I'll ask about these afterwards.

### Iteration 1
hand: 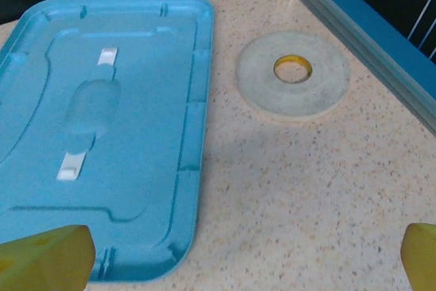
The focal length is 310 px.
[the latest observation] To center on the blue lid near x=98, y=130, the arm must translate left.

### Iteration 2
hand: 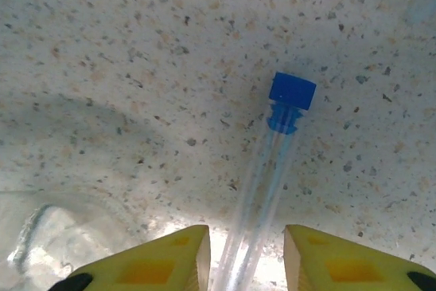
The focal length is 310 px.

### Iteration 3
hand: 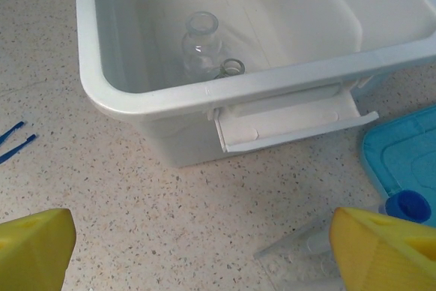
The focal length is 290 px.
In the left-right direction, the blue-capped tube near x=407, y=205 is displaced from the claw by 10 cm right.

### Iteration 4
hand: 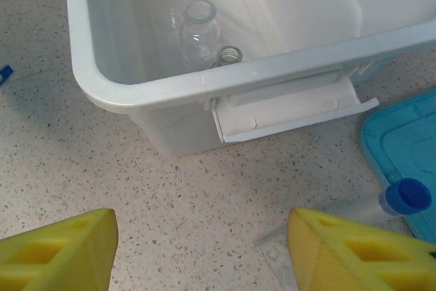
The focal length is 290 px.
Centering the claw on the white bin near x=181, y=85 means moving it 1 cm left and 2 cm up.

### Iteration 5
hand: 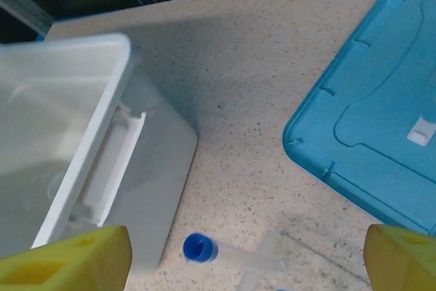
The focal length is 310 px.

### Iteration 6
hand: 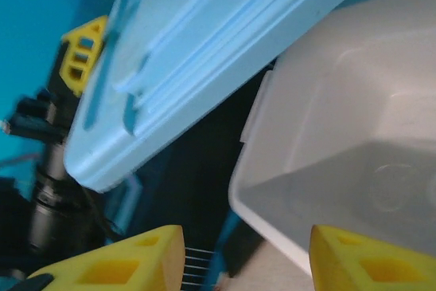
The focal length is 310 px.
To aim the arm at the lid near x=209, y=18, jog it 2 cm left and 5 cm up.
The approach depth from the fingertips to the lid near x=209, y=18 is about 8 cm.
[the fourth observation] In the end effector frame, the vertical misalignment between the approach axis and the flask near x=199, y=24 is 2 cm up.
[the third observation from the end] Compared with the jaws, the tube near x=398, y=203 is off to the right.
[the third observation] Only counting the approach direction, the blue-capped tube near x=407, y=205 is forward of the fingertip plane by 4 cm.
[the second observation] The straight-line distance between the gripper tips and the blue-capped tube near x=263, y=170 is 4 cm.
